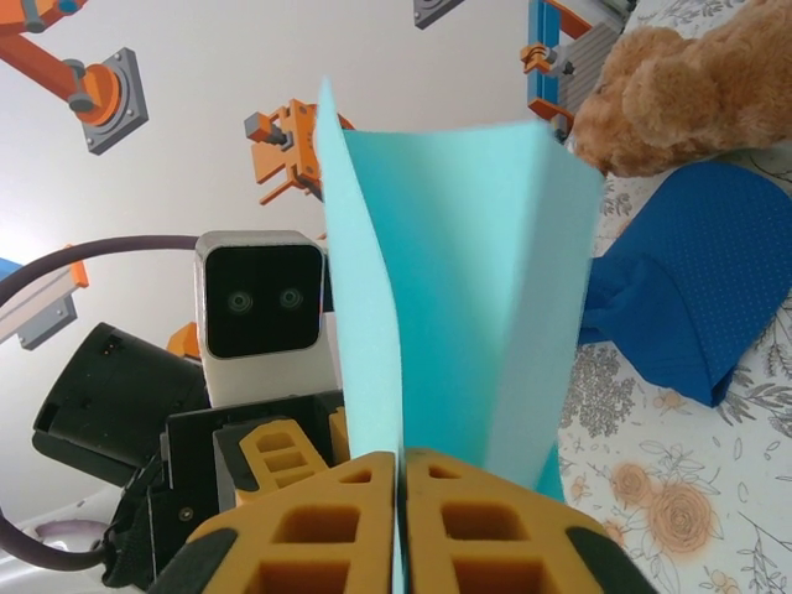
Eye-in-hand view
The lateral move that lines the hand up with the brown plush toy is 0.16 m to the right.
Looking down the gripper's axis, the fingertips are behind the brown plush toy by 0.24 m.
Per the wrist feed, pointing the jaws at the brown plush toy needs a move up.
